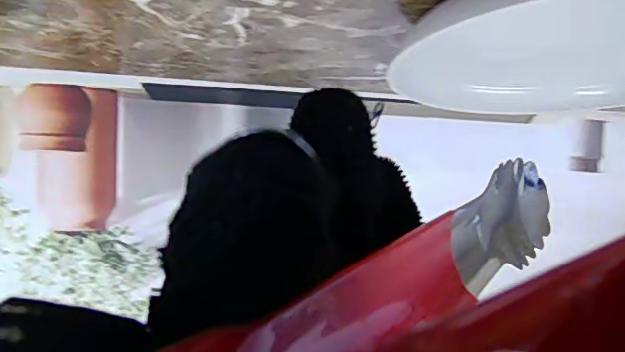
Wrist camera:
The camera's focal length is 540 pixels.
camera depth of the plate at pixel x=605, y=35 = 399 millimeters
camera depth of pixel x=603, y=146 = 784 millimeters
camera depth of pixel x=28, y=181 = 583 millimeters
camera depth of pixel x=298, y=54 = 476 millimeters
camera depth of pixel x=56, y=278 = 577 millimeters
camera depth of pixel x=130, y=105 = 617 millimeters
